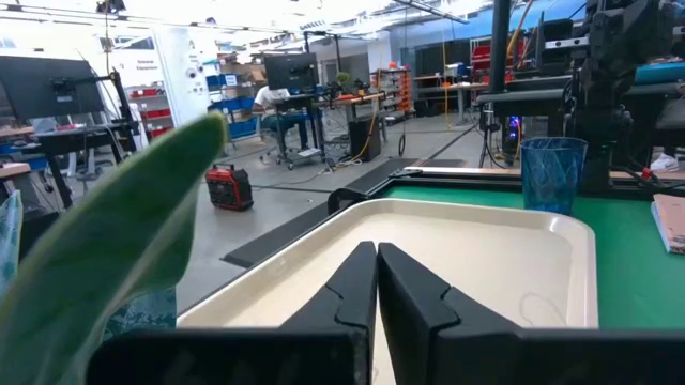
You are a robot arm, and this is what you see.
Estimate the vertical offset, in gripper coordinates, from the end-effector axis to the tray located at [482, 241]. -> Down: 16.8 cm
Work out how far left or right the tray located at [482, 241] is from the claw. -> Right: 17.9 cm
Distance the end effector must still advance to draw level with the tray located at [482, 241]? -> Around 33.6 cm
